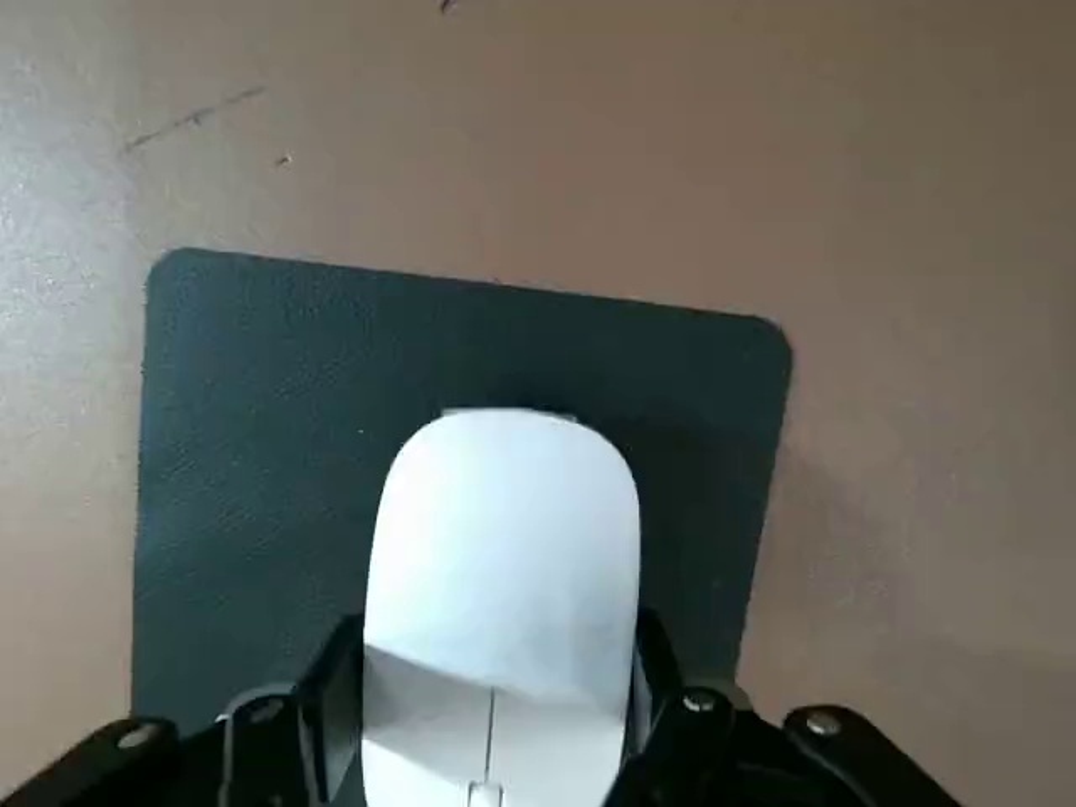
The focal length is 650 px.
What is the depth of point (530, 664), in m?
0.133
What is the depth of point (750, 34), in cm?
15.0
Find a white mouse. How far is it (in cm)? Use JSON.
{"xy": [498, 634], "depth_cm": 13.3}
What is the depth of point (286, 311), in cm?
16.3
